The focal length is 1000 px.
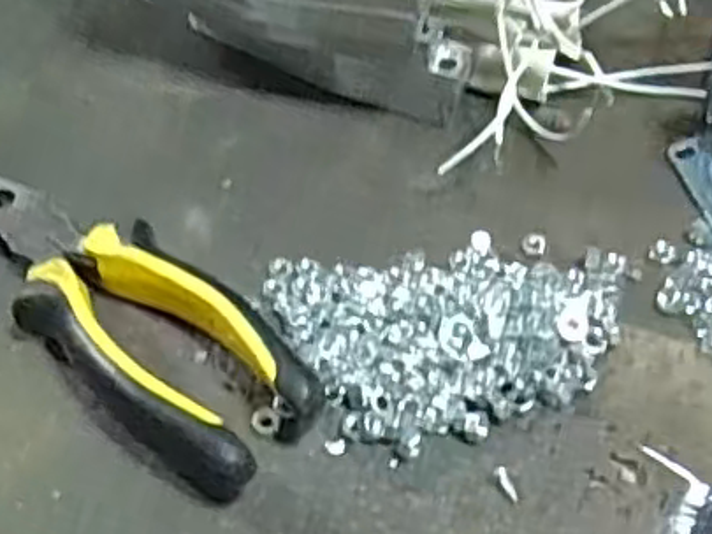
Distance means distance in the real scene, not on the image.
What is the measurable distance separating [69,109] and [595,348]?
0.224 meters

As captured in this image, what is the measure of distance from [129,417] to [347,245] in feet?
0.307

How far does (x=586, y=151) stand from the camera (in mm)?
356

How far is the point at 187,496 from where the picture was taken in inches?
11.04

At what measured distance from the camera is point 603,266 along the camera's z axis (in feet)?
1.036

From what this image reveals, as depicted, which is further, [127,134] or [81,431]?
[127,134]

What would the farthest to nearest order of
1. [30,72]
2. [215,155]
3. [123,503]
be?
1. [30,72]
2. [215,155]
3. [123,503]

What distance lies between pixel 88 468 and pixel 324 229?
0.363 feet

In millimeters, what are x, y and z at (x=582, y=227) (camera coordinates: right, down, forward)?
(75, -13, 333)

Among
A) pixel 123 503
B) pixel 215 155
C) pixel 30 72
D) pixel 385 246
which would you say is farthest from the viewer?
pixel 30 72

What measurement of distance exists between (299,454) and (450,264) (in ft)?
0.259

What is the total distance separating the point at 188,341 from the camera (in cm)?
31.4

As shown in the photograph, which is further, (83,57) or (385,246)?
(83,57)

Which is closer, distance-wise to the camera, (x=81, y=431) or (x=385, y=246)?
(x=81, y=431)

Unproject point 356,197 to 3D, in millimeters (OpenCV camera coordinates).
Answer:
(0, -24, 351)

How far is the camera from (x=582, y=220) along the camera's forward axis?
0.335m

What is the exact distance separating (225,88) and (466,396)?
0.582ft

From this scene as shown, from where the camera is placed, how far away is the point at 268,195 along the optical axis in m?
0.354

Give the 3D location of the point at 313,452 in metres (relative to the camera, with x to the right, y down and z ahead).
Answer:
(-0.012, 0.053, 0.288)

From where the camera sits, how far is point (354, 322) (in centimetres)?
30.5

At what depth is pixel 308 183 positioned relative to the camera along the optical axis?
35.6cm

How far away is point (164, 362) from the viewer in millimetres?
311

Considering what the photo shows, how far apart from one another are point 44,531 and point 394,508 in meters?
0.098
